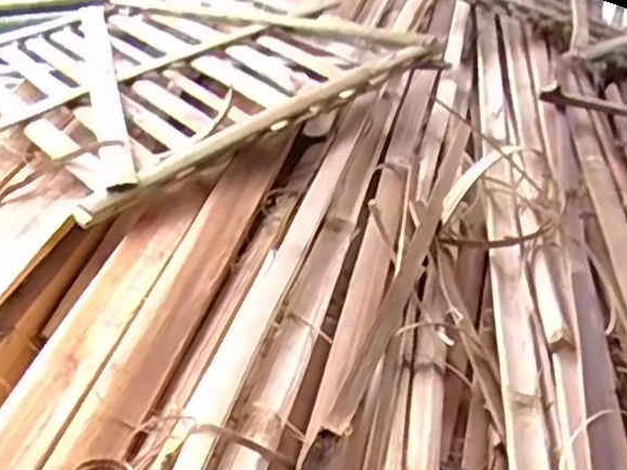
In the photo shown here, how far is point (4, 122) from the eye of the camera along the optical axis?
2.929 feet

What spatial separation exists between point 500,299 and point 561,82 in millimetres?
392

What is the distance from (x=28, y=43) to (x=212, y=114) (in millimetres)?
356

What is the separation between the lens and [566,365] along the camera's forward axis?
0.660m

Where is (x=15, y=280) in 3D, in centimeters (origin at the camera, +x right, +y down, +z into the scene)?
(-25.6, 3.9, 67.5)

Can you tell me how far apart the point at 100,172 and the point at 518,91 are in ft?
1.793

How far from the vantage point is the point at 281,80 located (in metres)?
0.905

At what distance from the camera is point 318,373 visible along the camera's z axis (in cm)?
62.6

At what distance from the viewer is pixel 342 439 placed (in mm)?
580

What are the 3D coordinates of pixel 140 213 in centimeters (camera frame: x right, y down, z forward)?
(-16.6, -2.1, 75.7)

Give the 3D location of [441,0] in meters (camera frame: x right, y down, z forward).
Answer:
(0.185, -0.340, 1.151)

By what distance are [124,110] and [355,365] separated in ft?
1.377

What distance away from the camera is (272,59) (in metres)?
0.956

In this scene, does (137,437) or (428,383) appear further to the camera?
(428,383)

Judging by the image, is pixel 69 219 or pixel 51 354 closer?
pixel 51 354

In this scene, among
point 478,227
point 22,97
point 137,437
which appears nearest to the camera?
point 137,437

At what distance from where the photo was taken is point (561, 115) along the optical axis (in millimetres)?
959

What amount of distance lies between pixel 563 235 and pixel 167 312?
15.76 inches

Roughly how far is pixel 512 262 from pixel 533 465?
8.90 inches

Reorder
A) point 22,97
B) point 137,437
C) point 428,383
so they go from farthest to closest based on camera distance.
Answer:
1. point 22,97
2. point 428,383
3. point 137,437

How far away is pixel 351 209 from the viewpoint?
0.794 metres

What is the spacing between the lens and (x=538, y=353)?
0.697 m

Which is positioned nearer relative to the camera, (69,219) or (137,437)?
(137,437)
